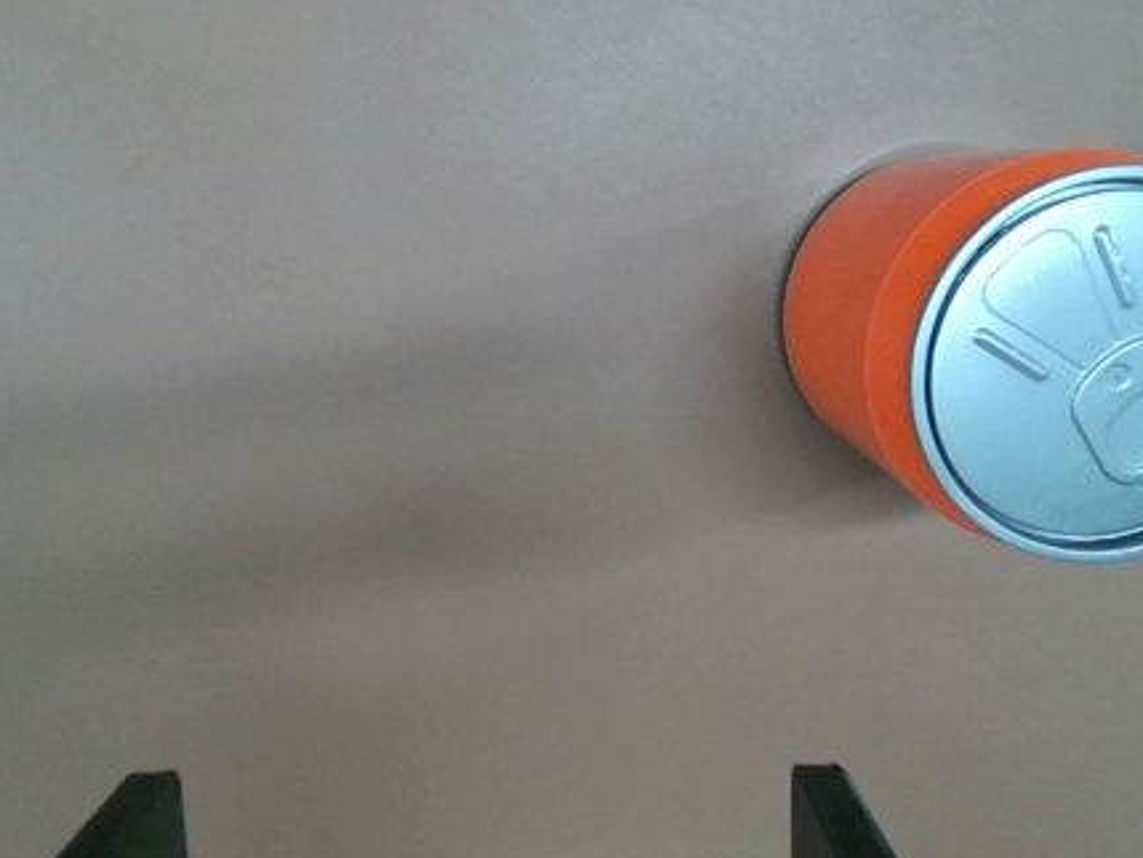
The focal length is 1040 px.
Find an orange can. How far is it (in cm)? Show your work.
Location: (1064, 337)
Opposite edges: (1048, 150), (1048, 552)
Size in pixels = 552 - 150 = 402 px
Actual size: about 16.7 cm
Depth = focal length * actual size / size in pixels = 1040 * 16.7 / 402 = 43.2 cm
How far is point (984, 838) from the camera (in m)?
0.689
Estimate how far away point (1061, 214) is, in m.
0.404
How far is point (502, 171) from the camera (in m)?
0.595
